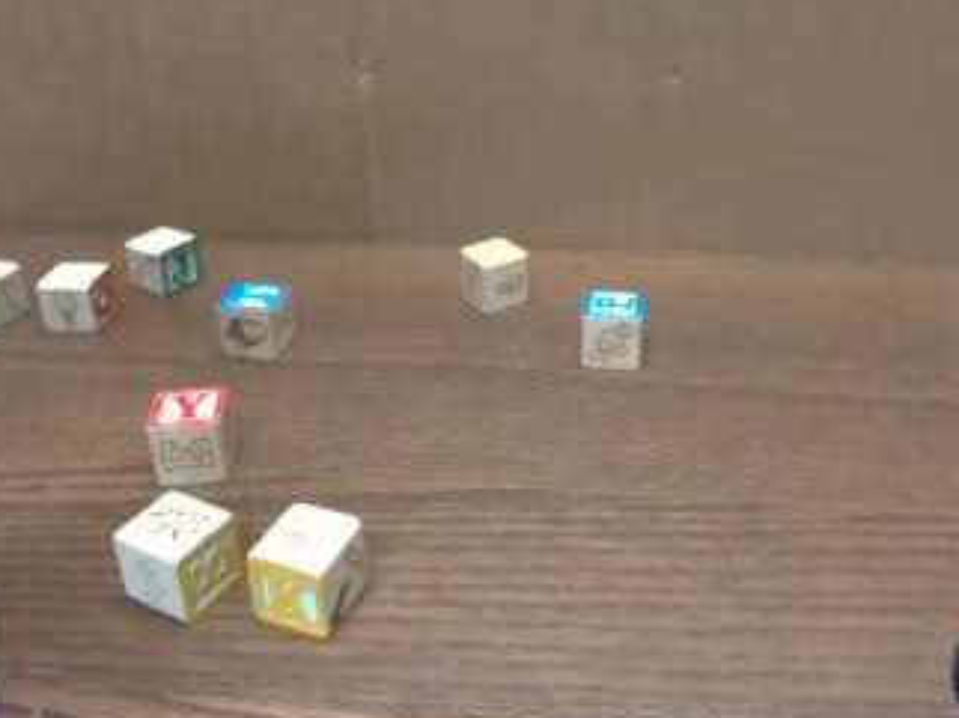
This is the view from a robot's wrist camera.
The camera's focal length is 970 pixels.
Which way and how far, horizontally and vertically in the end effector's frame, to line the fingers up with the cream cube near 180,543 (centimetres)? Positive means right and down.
(-11.2, 15.1)
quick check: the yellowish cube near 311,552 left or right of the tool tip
left
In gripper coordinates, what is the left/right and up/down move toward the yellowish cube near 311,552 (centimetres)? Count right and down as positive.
(-6.5, 14.9)
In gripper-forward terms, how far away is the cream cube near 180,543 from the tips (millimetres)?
194
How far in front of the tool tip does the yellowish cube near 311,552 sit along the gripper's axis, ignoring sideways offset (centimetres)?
18.8
